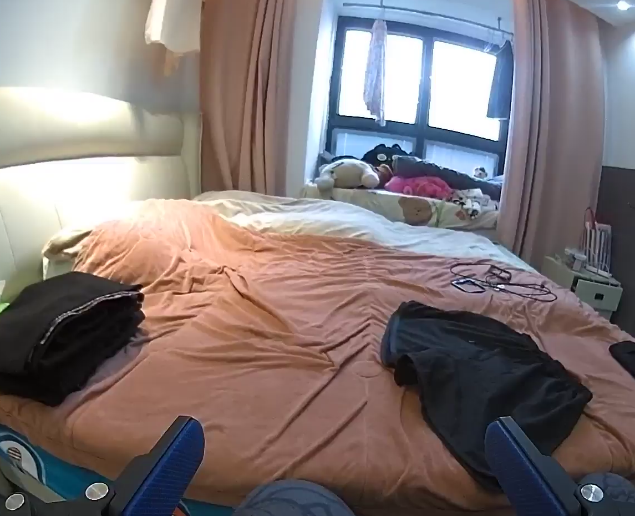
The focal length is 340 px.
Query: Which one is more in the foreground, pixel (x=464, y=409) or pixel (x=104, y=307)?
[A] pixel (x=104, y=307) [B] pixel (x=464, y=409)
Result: B
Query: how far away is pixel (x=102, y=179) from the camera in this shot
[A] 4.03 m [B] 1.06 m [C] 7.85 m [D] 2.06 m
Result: B
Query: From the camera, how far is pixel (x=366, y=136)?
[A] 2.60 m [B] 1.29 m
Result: A
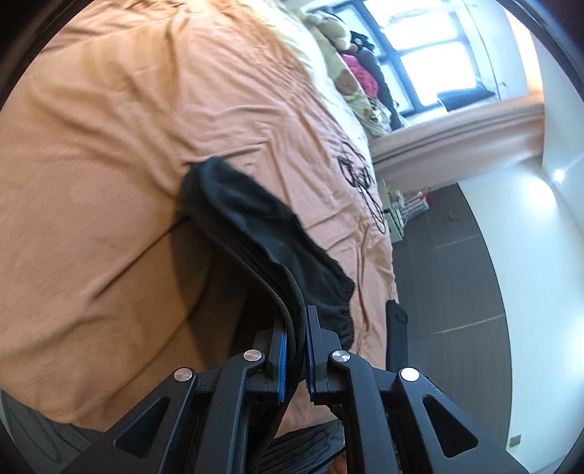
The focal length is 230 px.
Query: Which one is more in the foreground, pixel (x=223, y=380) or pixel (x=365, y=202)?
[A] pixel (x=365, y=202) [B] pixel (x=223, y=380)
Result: B
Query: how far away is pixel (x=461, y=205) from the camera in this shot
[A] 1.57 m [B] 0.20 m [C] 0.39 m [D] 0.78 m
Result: A
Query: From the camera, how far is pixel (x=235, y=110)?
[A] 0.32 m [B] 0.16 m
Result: A
